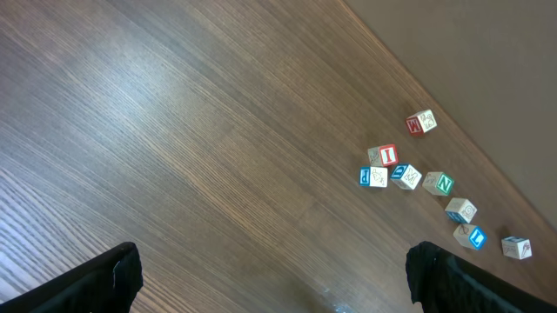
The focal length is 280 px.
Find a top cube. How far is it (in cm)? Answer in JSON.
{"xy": [420, 122], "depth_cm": 45.9}
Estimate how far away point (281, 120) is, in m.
0.43
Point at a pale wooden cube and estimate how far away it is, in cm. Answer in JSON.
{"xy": [517, 248], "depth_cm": 49.7}
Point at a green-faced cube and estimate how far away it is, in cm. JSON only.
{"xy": [438, 183], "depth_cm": 46.1}
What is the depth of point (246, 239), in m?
0.40
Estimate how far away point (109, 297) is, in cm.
8.0
